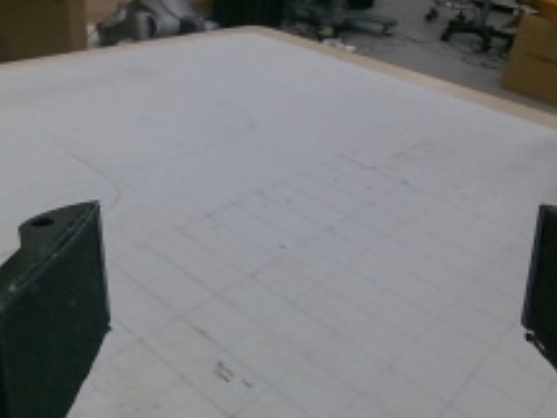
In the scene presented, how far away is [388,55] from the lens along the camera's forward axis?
305.6 cm

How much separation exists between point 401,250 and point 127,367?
0.145m

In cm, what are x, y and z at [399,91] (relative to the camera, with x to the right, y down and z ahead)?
(10.8, -10.6, 50.4)

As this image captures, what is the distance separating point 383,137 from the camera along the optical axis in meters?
0.400

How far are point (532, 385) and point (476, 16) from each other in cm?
410.9

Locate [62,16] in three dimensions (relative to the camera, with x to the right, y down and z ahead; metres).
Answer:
(-0.822, -0.734, 2.080)

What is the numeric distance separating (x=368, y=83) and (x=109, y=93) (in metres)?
0.234

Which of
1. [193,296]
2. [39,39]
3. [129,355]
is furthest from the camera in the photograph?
[39,39]

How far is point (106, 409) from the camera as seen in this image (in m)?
0.174

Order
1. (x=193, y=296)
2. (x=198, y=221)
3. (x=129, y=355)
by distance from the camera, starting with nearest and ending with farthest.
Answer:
(x=129, y=355) < (x=193, y=296) < (x=198, y=221)

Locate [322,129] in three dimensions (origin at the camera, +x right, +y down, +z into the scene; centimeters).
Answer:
(3.1, -5.7, 39.9)

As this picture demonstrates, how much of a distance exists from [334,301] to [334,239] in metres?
0.047

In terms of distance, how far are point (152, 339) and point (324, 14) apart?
3.362 m

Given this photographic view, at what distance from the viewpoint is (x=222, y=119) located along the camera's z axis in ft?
1.289

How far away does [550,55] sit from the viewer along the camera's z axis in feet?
8.468

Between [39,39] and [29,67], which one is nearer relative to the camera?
[29,67]

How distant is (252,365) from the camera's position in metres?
0.198

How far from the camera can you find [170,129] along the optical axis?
1.206ft

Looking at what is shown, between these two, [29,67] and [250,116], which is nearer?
[250,116]

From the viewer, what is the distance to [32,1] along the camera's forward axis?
2033 millimetres

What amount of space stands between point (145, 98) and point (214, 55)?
145 mm

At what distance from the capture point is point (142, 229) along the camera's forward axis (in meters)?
0.263
